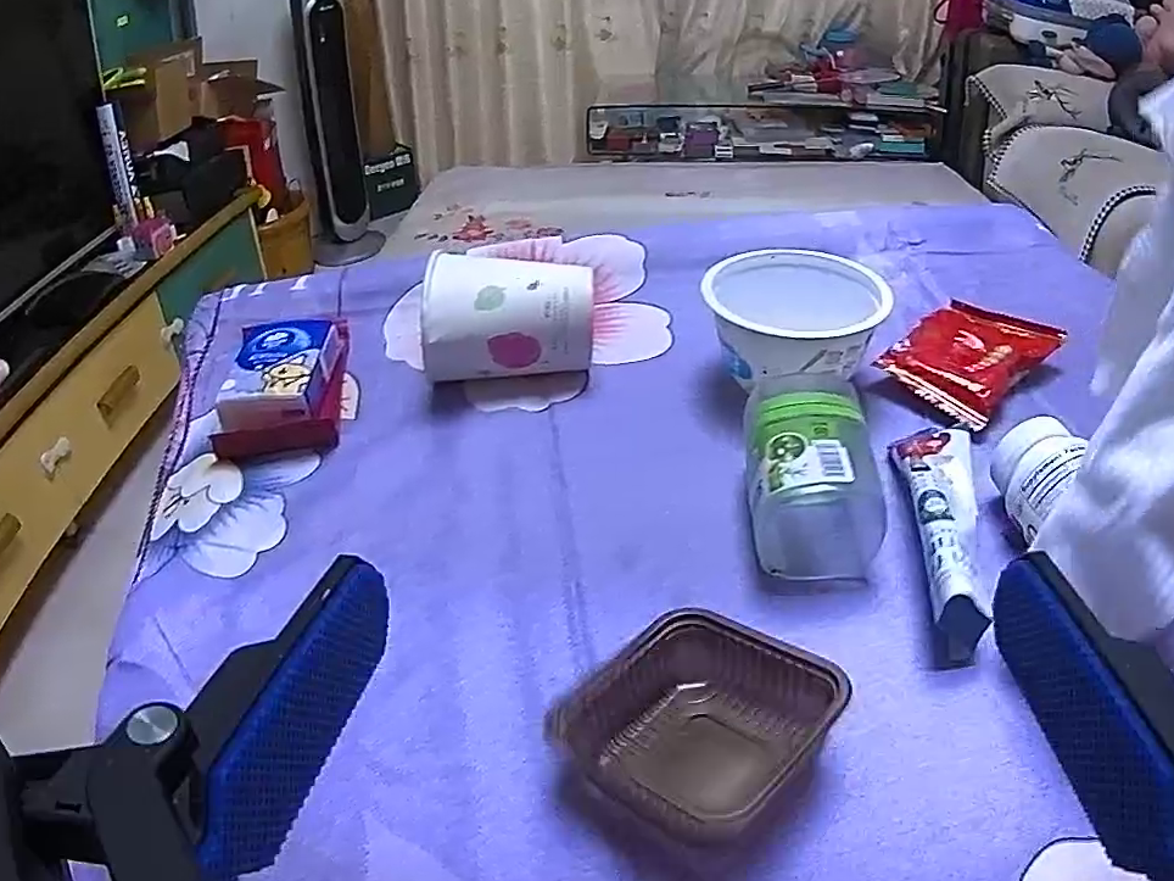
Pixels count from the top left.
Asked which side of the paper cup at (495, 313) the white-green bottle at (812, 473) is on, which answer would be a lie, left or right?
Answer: left
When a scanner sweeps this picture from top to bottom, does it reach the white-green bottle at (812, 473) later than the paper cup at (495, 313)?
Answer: yes
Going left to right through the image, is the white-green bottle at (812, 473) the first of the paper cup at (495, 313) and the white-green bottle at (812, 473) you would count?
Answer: no
